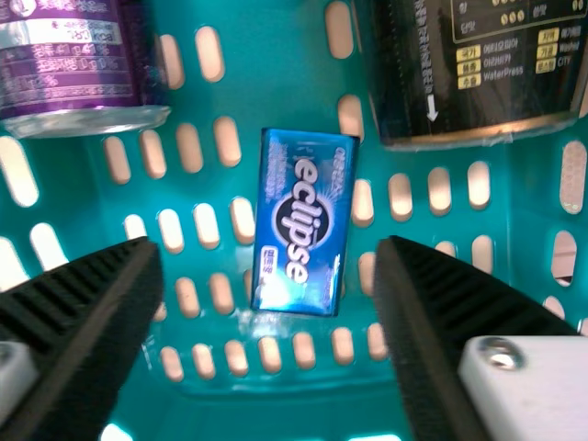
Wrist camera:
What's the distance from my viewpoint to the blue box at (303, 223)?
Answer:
14.8 cm.
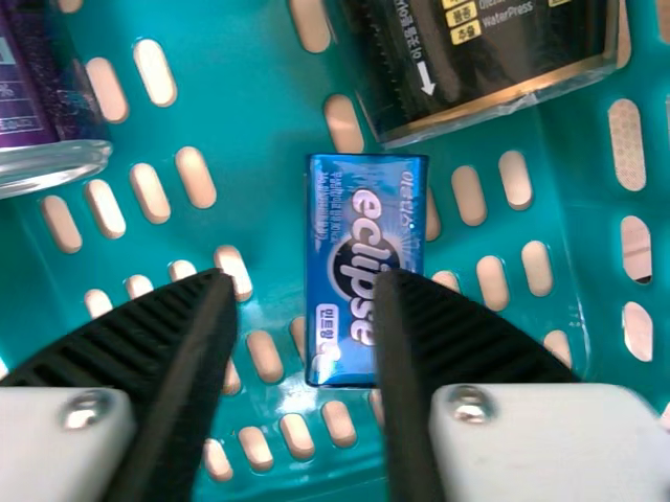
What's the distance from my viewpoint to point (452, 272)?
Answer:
15.5 cm.
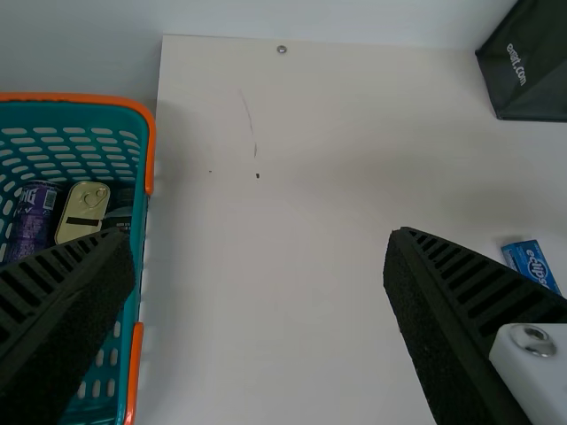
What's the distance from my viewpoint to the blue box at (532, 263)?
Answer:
39.9 cm.
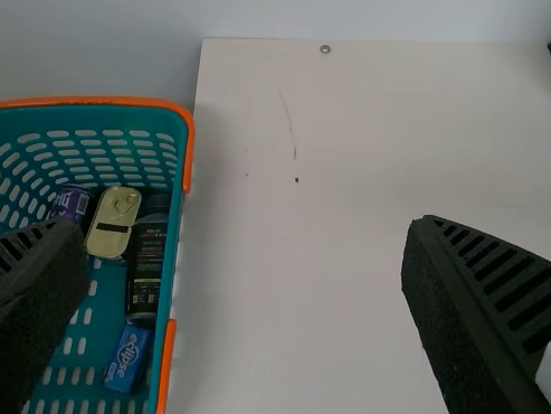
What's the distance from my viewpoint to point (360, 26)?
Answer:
57.9 cm.
